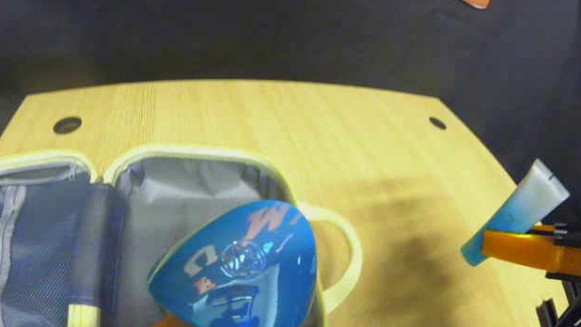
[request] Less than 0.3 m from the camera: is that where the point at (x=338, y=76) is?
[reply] no
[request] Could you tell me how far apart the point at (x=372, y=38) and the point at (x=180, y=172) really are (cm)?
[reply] About 53.0 cm, straight-line.
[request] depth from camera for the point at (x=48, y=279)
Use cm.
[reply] Close to 19.9 cm.
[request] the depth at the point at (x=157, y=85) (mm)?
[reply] Looks like 576 mm.
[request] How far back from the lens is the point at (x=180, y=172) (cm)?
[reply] The point at (x=180, y=172) sits about 36.3 cm away.
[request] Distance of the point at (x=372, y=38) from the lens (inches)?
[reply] Depth: 24.0 in.
